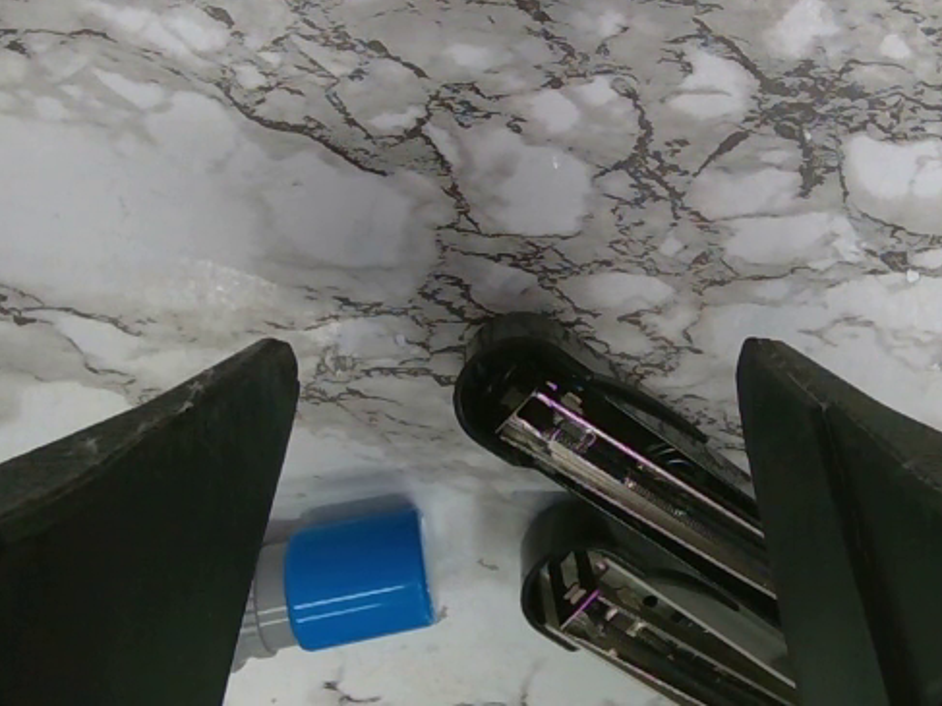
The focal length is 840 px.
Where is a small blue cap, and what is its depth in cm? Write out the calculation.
Location: (356, 579)
Edges: (284, 594), (422, 566)
Size in pixels = √((422 - 284)² + (594 - 566)²) = 141 px
Real size ≈ 3.1 cm
Depth = focal length × real size / size in pixels = 840 × 3.1 / 141 = 18.5 cm
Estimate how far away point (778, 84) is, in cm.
19.0
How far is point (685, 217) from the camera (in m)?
0.197
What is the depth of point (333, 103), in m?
0.178
